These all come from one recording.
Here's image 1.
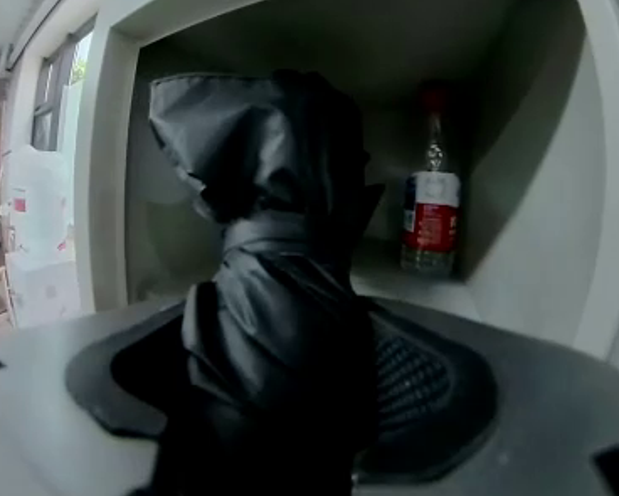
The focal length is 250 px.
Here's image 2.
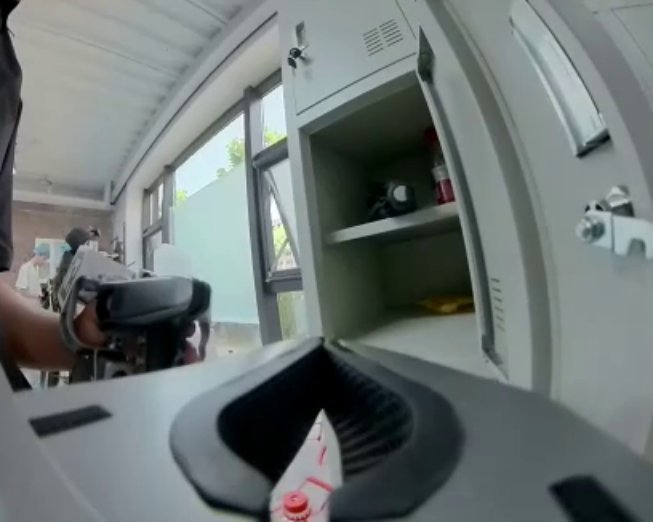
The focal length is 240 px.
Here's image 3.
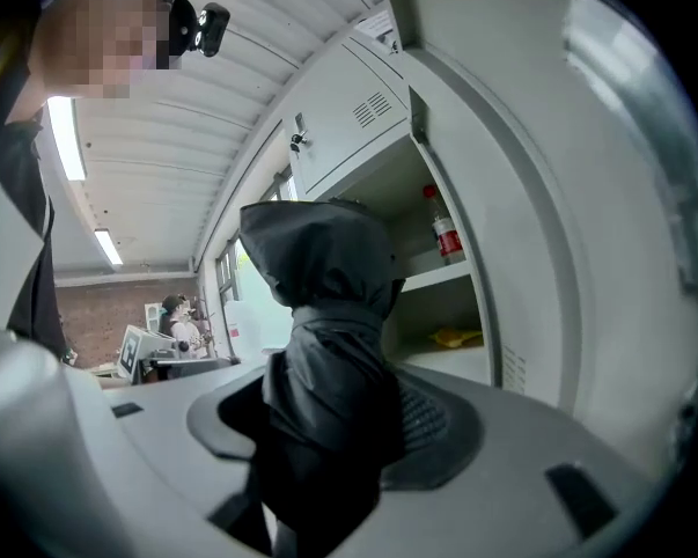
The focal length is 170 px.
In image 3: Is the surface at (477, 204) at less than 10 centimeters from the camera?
No.

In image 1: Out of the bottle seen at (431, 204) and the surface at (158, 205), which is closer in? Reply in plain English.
Closer: the surface at (158, 205)

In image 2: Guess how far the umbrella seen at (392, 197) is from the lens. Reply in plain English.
I'd estimate 34.6 centimeters.

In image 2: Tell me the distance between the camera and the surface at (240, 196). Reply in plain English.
Roughly 173.4 centimeters.

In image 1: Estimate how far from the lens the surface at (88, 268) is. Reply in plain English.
Approximately 14.7 centimeters.

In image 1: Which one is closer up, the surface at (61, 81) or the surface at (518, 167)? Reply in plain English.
It looks like the surface at (518, 167) is nearer.

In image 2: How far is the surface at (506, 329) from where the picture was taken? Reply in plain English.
22.2 centimeters from the camera.

